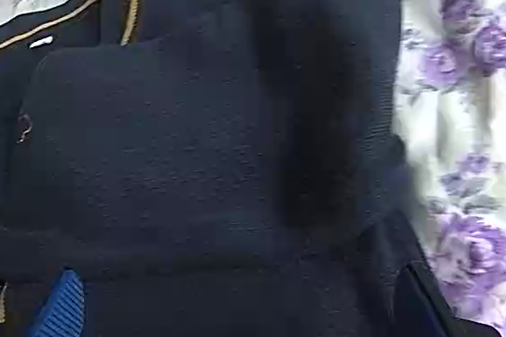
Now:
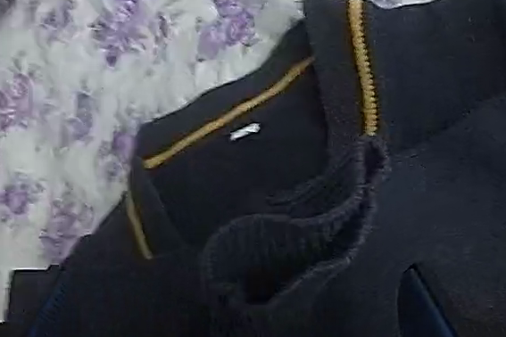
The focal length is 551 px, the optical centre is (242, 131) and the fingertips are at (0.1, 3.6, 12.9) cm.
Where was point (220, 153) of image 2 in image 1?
[19, 56]
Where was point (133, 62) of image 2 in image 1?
out of view
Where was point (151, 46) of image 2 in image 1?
out of view
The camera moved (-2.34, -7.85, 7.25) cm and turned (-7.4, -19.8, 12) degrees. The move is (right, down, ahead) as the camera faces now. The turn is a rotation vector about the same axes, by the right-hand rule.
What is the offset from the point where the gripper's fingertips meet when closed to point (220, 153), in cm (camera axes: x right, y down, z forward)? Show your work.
Match in image 1: (19, 56)
Lens distortion: large, but it has little effect on this depth
Without the rotation = (19, 56) rotated by (7.4, 19.8, -12) degrees = (200, 17)
Disparity in y = 17 - 153 = -136 px
Pixels from centre = 17 - 131 = -114 px
Depth = (focal length · move down - pixels from centre · move ahead) / disparity = (551 · (-7.85) - (-114) · 7.25) / (-136) = (-4325.35 - (-826.5)) / (-136) = -3498.85 / (-136) = 25.7 cm
Right of the camera = (x - centre x) · depth / focal length = (220 - 242) · 25.7 / 551 = -1.0 cm
Down from the camera = (y - centre y) · depth / focal length = (153 - 131) · 25.7 / 551 = 1.0 cm
Offset = (right, down, depth) - fingertips = (-1.0, 1.0, 25.7) - (0.1, 3.6, 12.9) = (-1.1, -2.6, 12.8) cm
Would closing now pinch that exact spot? no
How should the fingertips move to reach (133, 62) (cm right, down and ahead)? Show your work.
Match in image 1: out of view, so can't triangulate
Depth ≈ 35.9 cm
Right of the camera = (x - centre x) · depth / focal length = (133 - 242) · 35.9 / 551 = -7.1 cm
Down from the camera = (y - centre y) · depth / focal length = (62 - 131) · 35.9 / 551 = -4.5 cm
Offset = (right, down, depth) - fingertips = (-7.1, -4.5, 35.9) - (0.1, 3.6, 12.9) = (-7.2, -8.1, 23.0) cm
Would closing now pinch that exact spot? no
